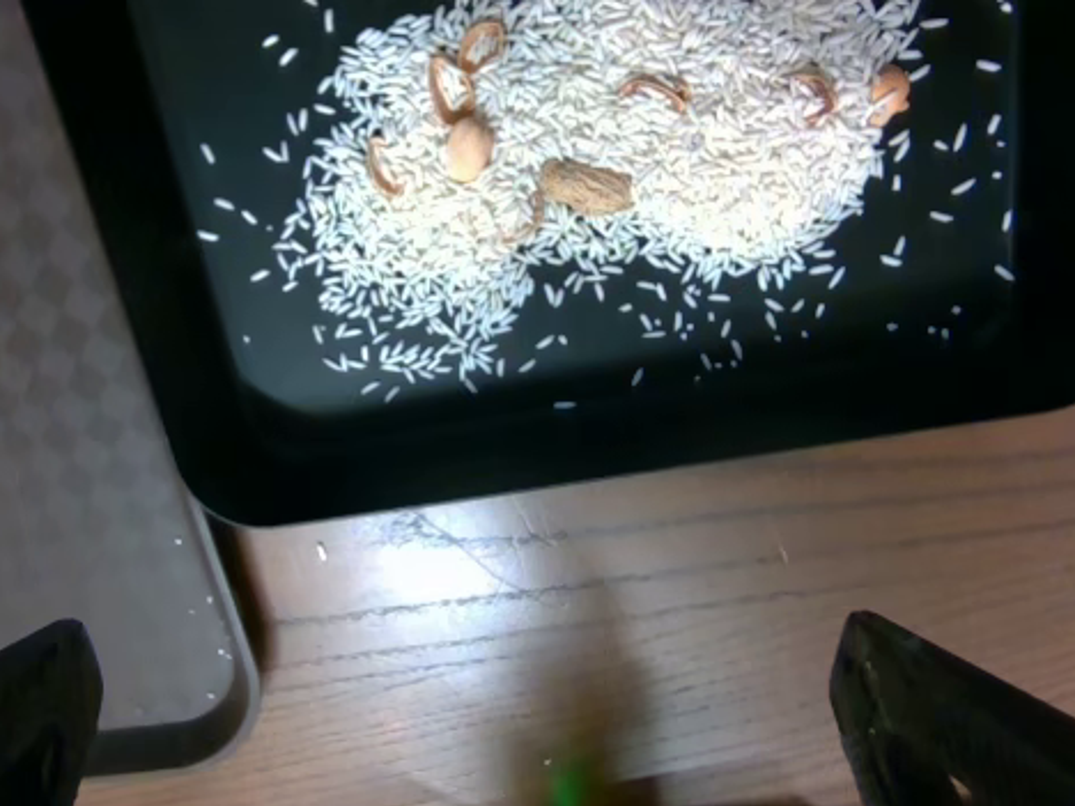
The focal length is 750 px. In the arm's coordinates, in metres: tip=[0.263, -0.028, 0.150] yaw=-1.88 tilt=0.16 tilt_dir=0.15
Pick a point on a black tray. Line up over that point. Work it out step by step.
Black tray: at (297, 451)
Going straight down, the gripper lands at: (486, 377)
Error right in the picture: about -0.066 m
Error up in the picture: about -0.029 m
Picture right, in the arm's axes = (cos(yaw), sin(yaw)) = (cos(-1.88), sin(-1.88)) = (-0.304, -0.953)
Picture up, in the arm's axes = (-sin(yaw), cos(yaw)) = (0.953, -0.304)
Move = error right * picture right + error up * picture up = -0.066 * (-0.304, -0.953) + (-0.029) * (0.953, -0.304) = (-0.008, 0.072) m
Goal = tip + move = (0.263, -0.028) + (-0.008, 0.072) = (0.255, 0.044) m
Length of the move = sqrt((-0.008)^2 + 0.072^2) = 0.072 m
Lined up to begin with (within 0.02 m)? 0.072 >= 0.02, so no
